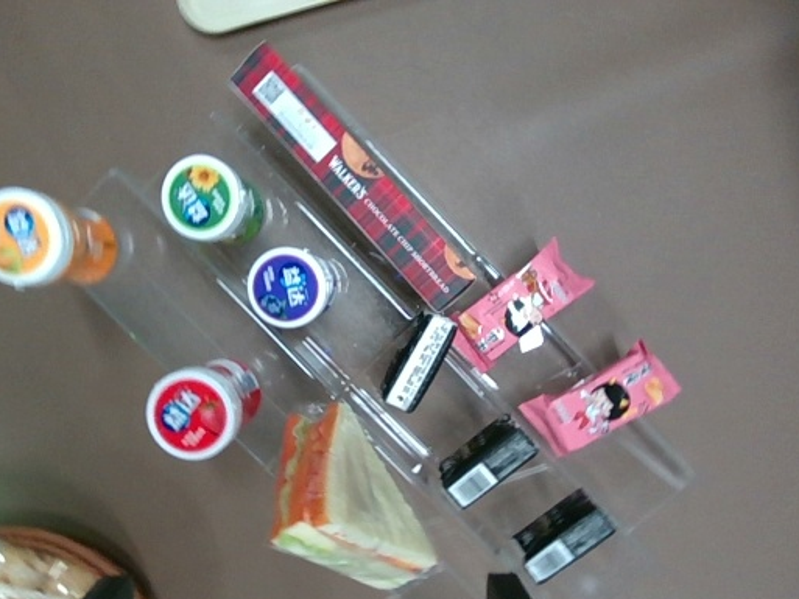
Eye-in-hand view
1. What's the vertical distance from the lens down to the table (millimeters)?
575
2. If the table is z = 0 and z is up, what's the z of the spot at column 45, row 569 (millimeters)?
56
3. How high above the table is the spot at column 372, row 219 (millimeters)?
111
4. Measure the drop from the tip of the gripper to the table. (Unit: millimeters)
429
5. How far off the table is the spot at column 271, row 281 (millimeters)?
170
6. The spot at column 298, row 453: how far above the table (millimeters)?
194
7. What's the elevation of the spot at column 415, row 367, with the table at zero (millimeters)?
143
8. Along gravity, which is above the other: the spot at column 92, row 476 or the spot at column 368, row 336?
spot at column 368, row 336
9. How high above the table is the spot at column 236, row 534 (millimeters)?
0
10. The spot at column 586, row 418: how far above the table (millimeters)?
67
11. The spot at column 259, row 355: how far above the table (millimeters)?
139
